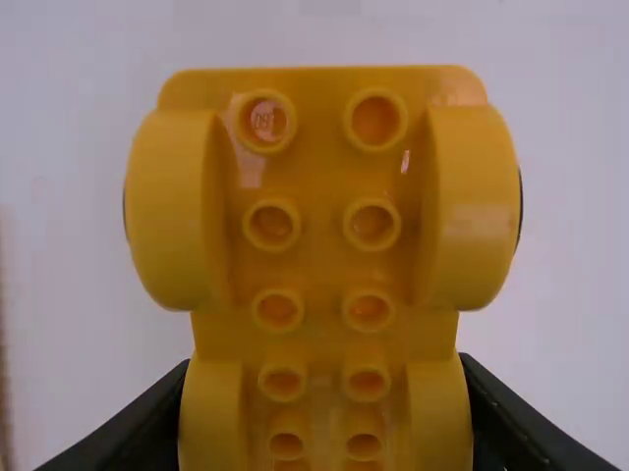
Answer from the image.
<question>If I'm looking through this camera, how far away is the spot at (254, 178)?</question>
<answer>approx. 70 mm</answer>
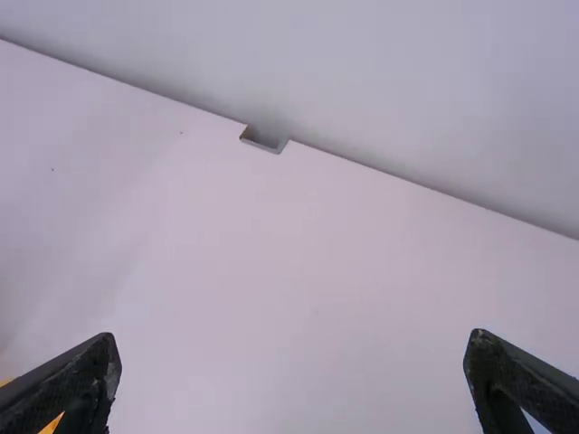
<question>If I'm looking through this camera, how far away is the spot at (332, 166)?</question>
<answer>approx. 467 mm</answer>
